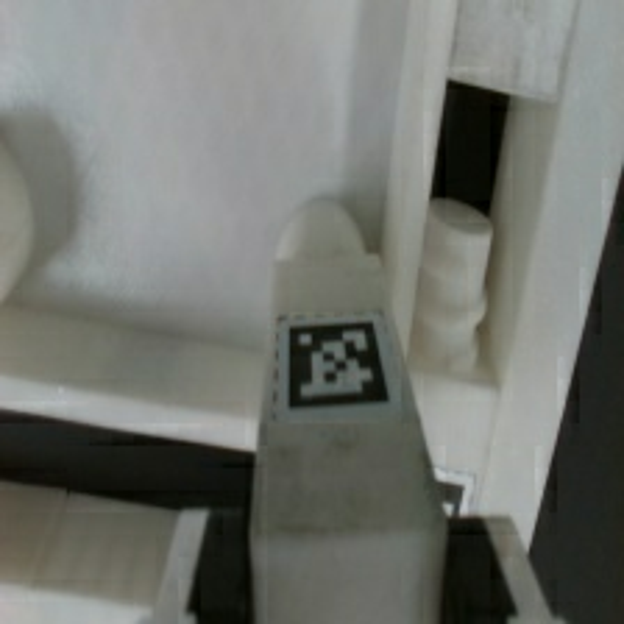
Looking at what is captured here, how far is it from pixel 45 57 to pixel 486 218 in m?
0.14

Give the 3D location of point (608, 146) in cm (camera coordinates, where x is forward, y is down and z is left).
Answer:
(11.7, -2.4, -7.7)

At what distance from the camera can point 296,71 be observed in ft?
0.45

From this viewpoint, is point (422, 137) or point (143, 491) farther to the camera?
point (143, 491)

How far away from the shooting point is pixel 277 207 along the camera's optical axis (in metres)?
0.15

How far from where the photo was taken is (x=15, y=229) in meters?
0.14

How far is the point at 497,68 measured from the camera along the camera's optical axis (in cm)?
11.3

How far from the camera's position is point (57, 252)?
0.15 meters

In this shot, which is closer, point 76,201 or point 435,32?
point 435,32

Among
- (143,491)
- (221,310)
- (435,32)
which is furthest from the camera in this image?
(143,491)

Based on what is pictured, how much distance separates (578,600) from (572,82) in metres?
0.14

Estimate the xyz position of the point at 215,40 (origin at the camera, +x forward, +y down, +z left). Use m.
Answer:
(0.134, -0.046, 0.031)

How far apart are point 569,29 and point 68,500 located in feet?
0.63

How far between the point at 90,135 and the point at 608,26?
148 mm

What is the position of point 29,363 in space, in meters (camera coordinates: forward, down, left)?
(0.141, 0.010, 0.092)

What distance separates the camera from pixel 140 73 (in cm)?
13.6

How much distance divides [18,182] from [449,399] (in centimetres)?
14.1

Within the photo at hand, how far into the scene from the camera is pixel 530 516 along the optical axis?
5.73 inches

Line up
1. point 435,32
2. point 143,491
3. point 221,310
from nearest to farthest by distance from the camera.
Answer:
point 435,32 → point 221,310 → point 143,491

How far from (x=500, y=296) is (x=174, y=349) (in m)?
0.11

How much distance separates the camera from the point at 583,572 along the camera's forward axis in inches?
7.63

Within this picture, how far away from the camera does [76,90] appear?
0.14m
